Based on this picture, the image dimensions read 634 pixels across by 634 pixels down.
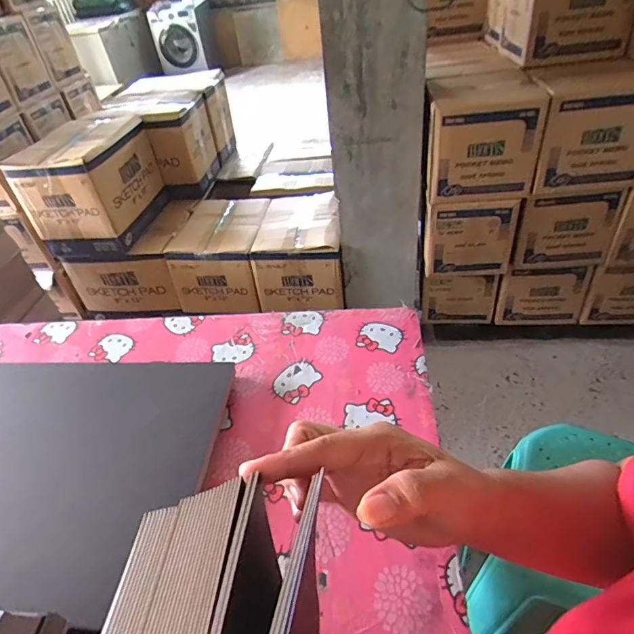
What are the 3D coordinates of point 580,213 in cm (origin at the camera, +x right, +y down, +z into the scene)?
(86.5, -34.1, 145.6)

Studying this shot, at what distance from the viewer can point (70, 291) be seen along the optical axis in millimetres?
1999

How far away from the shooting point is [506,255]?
155.4 cm

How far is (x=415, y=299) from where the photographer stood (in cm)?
181.0

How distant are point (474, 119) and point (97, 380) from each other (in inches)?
45.51

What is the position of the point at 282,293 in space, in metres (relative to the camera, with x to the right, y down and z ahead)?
(-0.136, -0.091, 1.728)

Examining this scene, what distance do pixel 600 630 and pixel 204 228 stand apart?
1813 mm

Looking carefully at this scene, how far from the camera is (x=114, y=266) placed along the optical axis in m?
1.790

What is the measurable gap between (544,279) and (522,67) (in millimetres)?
715

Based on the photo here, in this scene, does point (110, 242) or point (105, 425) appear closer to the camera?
point (105, 425)

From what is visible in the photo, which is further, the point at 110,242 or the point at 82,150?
the point at 110,242

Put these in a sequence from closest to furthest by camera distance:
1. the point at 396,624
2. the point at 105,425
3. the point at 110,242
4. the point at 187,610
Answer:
the point at 187,610
the point at 396,624
the point at 105,425
the point at 110,242

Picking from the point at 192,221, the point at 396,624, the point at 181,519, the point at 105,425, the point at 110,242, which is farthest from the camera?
the point at 192,221

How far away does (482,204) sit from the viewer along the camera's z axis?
140.1 cm

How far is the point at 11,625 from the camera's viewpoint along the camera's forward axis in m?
0.363

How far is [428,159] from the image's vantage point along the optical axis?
4.471ft

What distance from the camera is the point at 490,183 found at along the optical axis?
135.3 cm

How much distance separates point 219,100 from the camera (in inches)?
88.15

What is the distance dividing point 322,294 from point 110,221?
0.831 m

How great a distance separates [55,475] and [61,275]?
150.9 cm

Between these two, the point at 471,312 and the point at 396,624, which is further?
the point at 471,312

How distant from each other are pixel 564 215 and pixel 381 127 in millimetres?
679

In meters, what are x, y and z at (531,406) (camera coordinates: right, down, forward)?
(0.795, 0.330, 1.646)
